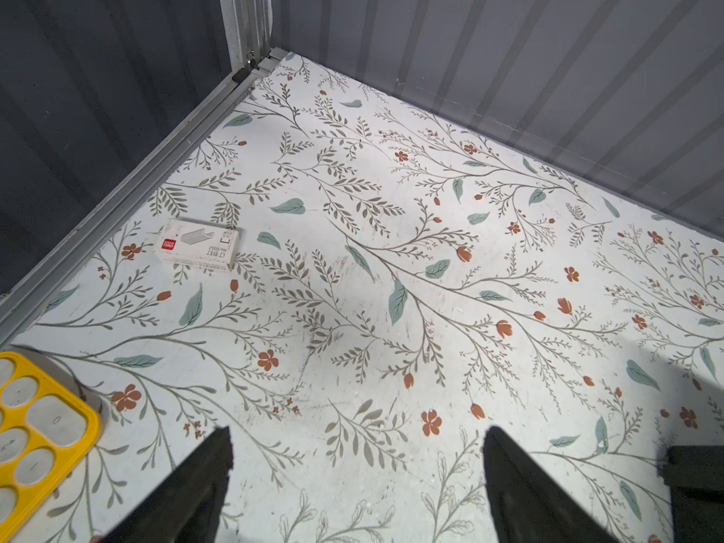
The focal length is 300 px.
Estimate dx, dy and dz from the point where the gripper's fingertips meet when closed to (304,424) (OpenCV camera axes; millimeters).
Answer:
(-37, 48, 114)

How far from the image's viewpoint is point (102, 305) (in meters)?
0.215

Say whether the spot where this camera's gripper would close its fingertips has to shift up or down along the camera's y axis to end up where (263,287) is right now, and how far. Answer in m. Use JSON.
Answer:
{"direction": "up", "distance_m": 0.038}

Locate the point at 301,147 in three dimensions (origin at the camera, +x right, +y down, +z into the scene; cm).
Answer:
(-6.4, -12.3, 32.1)

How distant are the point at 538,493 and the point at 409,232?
0.803 feet

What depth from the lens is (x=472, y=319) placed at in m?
0.271

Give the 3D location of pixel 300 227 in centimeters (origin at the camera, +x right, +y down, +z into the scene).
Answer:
(-5.7, -3.8, 27.8)

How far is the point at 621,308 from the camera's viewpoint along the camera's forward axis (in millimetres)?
309

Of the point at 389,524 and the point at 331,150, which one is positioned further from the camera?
the point at 331,150

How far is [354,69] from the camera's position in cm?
41.9

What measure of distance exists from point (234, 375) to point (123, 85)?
0.278 meters

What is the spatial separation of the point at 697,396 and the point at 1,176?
0.595 meters

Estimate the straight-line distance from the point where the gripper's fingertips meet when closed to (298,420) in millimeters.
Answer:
130

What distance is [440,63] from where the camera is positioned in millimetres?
379

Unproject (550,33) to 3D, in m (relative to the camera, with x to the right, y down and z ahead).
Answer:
(0.197, -0.234, 0.324)

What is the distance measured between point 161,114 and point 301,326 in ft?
0.943

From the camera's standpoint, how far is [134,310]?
219 millimetres

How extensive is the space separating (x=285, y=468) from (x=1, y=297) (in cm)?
27.3

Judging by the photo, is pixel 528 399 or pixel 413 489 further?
pixel 528 399

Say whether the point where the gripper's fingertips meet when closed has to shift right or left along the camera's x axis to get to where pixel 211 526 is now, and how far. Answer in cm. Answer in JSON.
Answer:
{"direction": "left", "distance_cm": 3.9}

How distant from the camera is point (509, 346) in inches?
10.48

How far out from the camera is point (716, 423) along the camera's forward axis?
0.892 ft

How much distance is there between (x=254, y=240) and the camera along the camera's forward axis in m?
0.263

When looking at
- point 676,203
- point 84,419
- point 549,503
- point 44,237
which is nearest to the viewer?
point 549,503

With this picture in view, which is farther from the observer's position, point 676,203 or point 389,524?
point 676,203

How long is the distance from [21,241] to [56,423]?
164 mm

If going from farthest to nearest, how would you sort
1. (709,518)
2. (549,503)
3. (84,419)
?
1. (709,518)
2. (84,419)
3. (549,503)
